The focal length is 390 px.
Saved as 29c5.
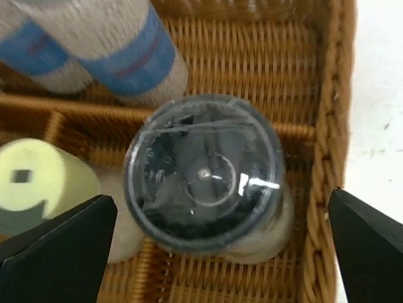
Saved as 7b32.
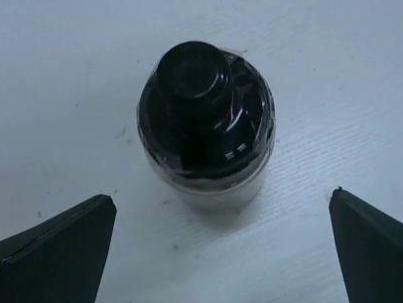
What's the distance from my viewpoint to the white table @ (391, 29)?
27.8 cm.
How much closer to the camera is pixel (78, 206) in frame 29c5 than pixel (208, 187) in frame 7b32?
3.3 cm.
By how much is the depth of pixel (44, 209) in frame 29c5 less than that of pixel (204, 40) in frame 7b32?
10.5 cm.
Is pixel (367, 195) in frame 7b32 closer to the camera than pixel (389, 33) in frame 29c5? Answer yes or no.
Yes.
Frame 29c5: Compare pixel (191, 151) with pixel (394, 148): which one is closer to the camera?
Pixel (191, 151).
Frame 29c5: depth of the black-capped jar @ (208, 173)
14.8 cm.
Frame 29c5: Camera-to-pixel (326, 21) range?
25.7 cm.
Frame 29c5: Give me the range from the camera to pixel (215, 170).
14.7 cm.
